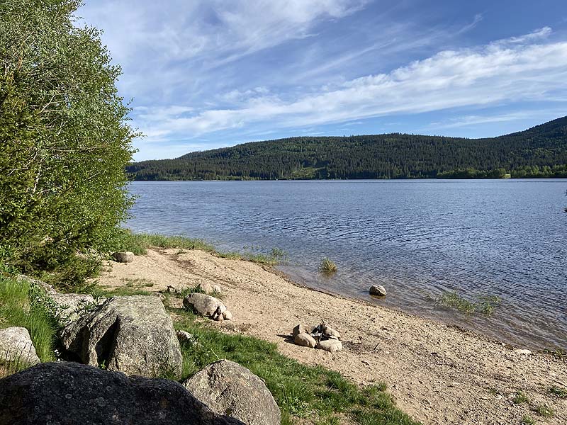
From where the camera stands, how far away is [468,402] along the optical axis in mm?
9742

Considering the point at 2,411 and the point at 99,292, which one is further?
the point at 99,292

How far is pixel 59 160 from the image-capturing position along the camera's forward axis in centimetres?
1164

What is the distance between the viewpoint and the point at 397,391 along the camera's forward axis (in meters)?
9.95

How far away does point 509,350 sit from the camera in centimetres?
1375

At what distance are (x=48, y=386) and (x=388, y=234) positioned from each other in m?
37.7

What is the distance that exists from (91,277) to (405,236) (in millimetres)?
31186

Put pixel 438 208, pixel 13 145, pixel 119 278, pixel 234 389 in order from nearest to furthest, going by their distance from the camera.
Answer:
pixel 234 389 → pixel 13 145 → pixel 119 278 → pixel 438 208

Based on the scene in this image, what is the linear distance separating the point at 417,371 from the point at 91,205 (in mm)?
11487

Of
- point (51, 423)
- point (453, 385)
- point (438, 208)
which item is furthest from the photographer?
point (438, 208)

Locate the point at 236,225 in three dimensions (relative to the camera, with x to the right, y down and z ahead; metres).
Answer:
(-5.81, 1.61, 45.38)

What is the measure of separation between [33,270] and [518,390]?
1424 centimetres

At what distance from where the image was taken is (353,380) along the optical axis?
33.6ft

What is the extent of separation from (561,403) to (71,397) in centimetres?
1220

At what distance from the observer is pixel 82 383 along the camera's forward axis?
3240 millimetres

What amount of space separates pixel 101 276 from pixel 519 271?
25132mm

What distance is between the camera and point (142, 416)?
3.06 meters

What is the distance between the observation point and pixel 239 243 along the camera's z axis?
3438 cm

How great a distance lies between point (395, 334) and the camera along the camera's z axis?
14.5 m

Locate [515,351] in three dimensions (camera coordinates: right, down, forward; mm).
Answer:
(8536, 5121, 13547)

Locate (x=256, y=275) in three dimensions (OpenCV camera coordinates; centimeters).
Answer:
(-166, 391, 2297)

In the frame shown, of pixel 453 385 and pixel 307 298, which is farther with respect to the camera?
pixel 307 298

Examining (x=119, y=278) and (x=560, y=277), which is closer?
(x=119, y=278)
